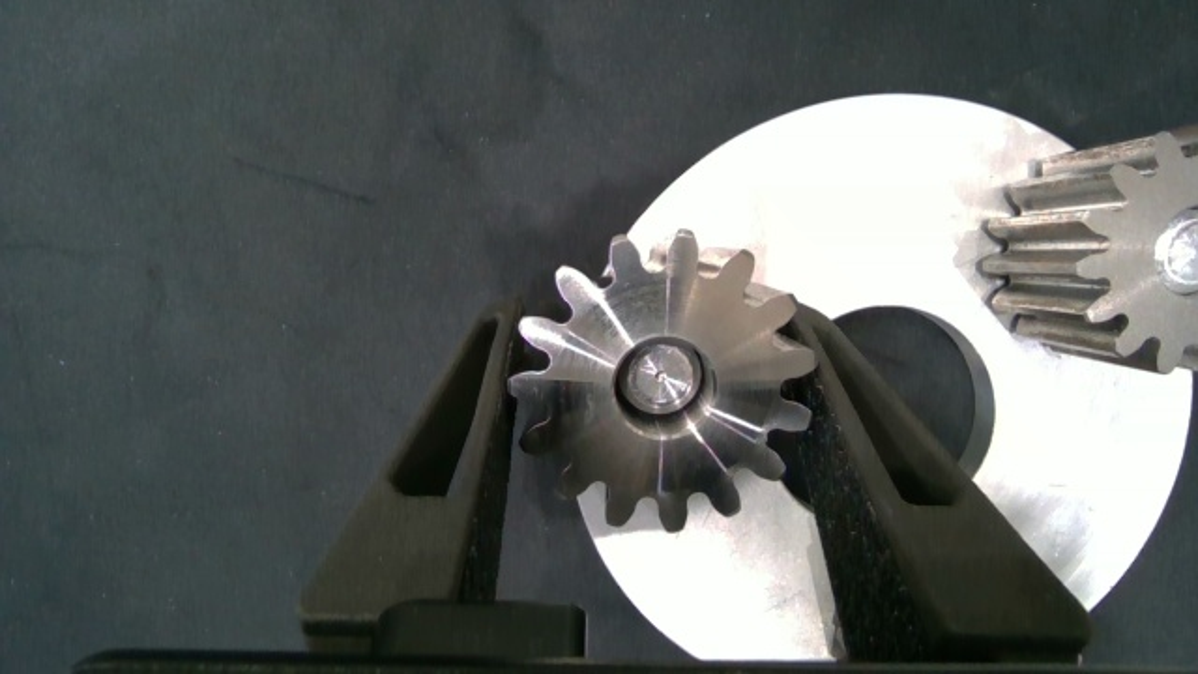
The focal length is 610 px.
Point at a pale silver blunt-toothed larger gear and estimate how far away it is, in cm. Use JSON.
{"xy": [656, 401], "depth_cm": 10.2}
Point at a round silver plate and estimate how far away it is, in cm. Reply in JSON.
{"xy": [850, 190], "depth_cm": 12.3}
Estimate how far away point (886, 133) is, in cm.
12.2
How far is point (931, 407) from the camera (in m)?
0.136
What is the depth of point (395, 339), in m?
0.136
